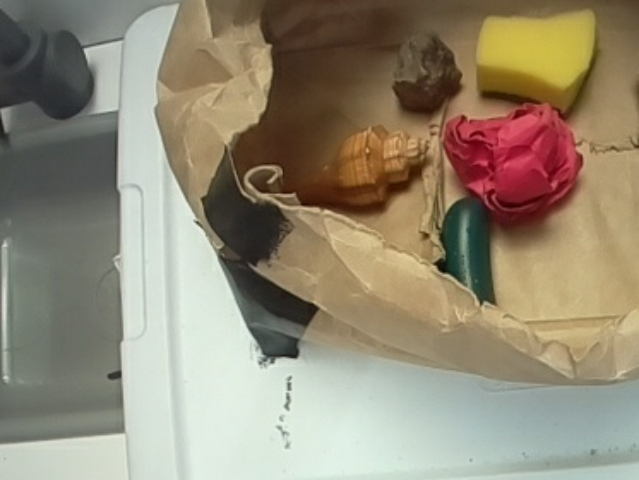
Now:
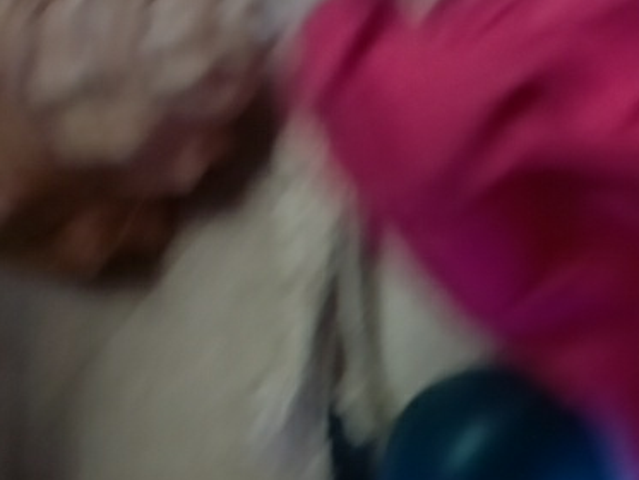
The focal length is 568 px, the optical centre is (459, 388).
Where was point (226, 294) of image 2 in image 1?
[408, 212]
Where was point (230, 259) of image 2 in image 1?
[409, 204]
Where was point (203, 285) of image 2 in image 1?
[403, 210]
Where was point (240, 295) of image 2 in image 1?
[412, 212]
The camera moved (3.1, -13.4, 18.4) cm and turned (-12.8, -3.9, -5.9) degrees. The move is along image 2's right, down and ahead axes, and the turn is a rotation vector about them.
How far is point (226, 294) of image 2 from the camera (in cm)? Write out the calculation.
Same point in image 1: (408, 212)
Lens distortion: small
Without the rotation = (408, 212) rotated by (12.8, 3.9, 5.9) degrees = (471, 58)
Parallax in x = 471 − 226 = 245 px
Pixels from centre = 471 − 459 = 12 px
Depth = (focal length × move right − pixels from centre × move ahead) ÷ parallax = (568 × 3.1 − 12 × 18.4) ÷ 245 = (1760.8 − 220.8) ÷ 245 = 1540 ÷ 245 = 6.3 cm
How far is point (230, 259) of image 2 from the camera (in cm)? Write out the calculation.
Same point in image 1: (409, 204)
Lens distortion: small
Without the rotation = (409, 204) rotated by (12.8, 3.9, 5.9) degrees = (473, 48)
Parallax in x = 473 − 230 = 243 px
Pixels from centre = 473 − 459 = 14 px
Depth = (focal length × move right − pixels from centre × move ahead) ÷ parallax = (568 × 3.1 − 14 × 18.4) ÷ 243 = (1760.8 − 257.6) ÷ 243 = 1503.2 ÷ 243 = 6.2 cm
